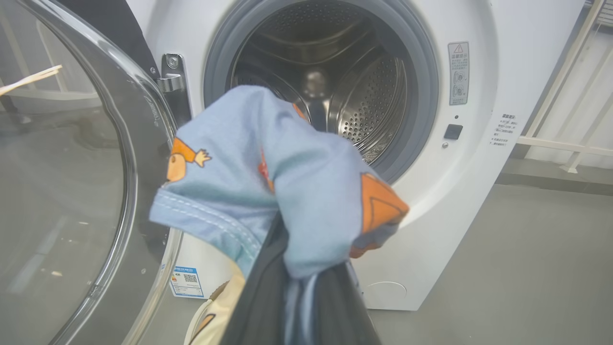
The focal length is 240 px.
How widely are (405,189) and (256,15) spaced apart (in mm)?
337

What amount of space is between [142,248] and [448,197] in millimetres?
426

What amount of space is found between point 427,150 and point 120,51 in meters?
0.381

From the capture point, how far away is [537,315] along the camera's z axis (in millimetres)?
567

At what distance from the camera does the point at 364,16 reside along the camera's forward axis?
0.985 ft

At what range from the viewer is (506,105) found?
30.5 centimetres

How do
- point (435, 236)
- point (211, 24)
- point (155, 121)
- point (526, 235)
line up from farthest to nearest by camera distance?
point (526, 235)
point (435, 236)
point (211, 24)
point (155, 121)

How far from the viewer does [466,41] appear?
0.285 meters

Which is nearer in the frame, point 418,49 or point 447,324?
point 418,49

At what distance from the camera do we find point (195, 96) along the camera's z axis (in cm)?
32.1

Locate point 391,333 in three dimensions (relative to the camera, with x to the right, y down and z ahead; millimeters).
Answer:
(197, 378, 516)

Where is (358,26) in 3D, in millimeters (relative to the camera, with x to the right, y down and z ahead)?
(74, -192, 318)

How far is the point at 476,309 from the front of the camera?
576 millimetres

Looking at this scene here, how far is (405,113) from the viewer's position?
354 mm

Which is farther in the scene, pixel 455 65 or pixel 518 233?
pixel 518 233

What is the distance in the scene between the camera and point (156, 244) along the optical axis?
227 millimetres

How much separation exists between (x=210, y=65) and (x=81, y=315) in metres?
0.296

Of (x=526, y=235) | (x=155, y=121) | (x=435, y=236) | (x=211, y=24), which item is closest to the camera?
(x=155, y=121)

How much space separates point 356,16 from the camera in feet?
0.994

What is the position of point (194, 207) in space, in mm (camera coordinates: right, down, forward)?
(-38, 14, 81)

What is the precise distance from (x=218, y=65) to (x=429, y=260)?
0.501m

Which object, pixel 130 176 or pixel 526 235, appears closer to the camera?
pixel 130 176

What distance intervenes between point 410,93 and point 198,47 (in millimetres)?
293
